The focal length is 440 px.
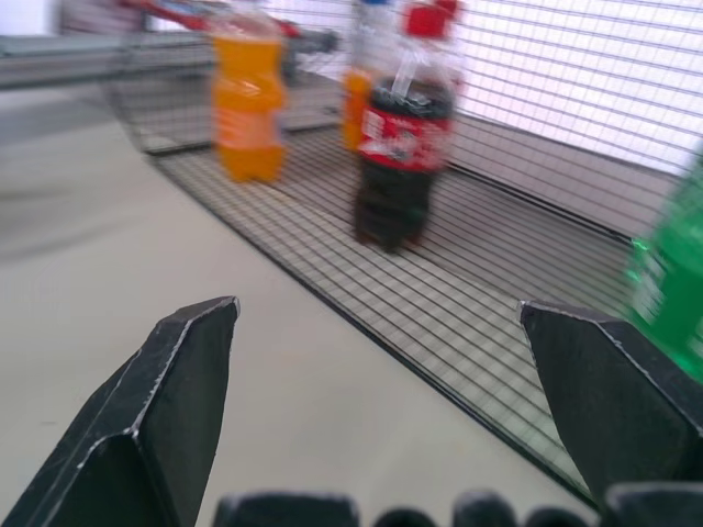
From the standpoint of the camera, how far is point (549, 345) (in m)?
0.092

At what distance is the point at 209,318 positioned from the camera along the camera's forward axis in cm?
8.4

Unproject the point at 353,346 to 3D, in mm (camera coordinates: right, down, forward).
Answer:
(4, 45, 235)

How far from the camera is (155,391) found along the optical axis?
6.2 centimetres

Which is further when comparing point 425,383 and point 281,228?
point 281,228

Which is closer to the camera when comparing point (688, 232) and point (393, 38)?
point (688, 232)

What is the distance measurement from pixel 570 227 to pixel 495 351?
20.1 centimetres

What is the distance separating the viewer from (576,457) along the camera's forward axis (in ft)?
0.260

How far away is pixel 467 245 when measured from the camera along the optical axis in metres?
0.342

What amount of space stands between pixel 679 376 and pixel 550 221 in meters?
0.360

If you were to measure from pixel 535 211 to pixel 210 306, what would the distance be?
0.381m

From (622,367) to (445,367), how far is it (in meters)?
0.164

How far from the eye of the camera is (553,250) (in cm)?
34.8

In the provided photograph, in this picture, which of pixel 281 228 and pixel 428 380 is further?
pixel 281 228

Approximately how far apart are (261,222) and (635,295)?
0.249m

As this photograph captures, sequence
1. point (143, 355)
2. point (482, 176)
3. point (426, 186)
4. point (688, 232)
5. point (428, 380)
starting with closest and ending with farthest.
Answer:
1. point (143, 355)
2. point (688, 232)
3. point (428, 380)
4. point (426, 186)
5. point (482, 176)

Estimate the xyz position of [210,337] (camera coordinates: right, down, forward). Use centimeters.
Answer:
(-2.6, 1.4, 8.4)

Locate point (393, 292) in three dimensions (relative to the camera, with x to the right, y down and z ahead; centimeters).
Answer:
(3.0, 1.9, 28.0)

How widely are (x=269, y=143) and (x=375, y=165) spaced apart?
0.438 ft

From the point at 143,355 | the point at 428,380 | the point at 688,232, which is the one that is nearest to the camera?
the point at 143,355

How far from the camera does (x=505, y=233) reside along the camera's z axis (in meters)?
0.364

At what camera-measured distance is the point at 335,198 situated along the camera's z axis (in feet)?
1.264

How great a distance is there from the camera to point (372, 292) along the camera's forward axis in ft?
0.909
